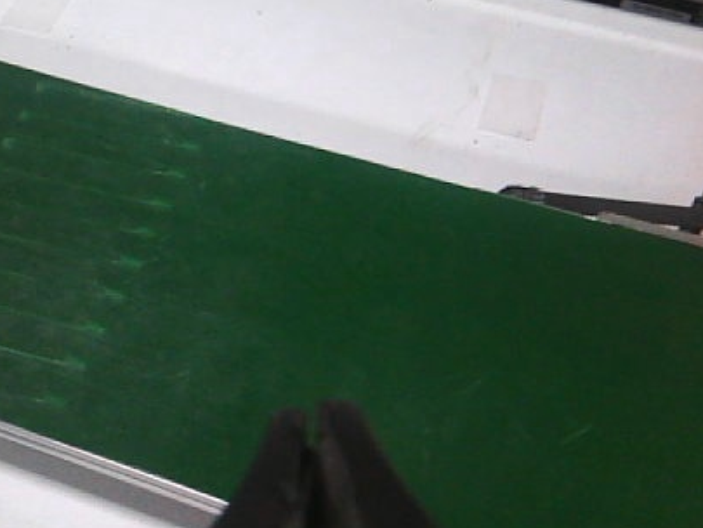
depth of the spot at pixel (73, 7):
19.2 in
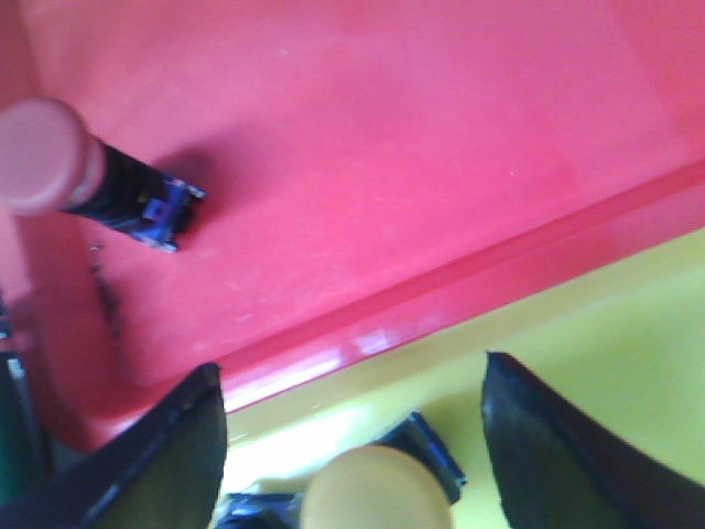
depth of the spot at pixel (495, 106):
8.5 in
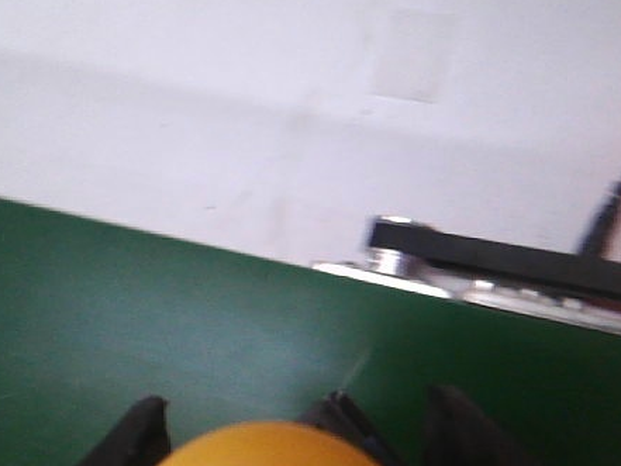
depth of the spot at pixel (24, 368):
9.2 in
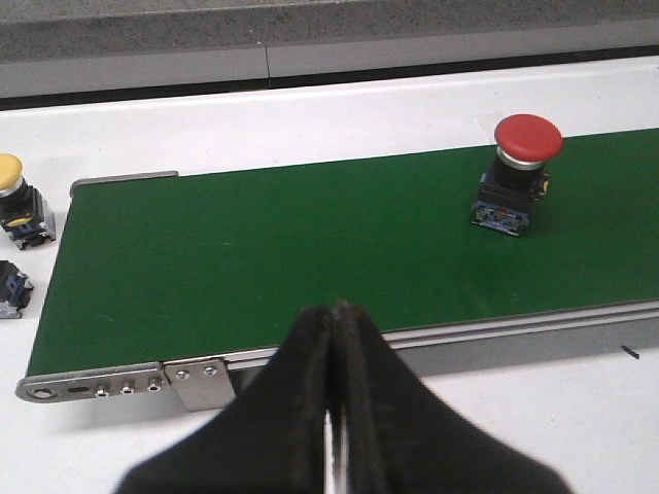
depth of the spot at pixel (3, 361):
14.1 in
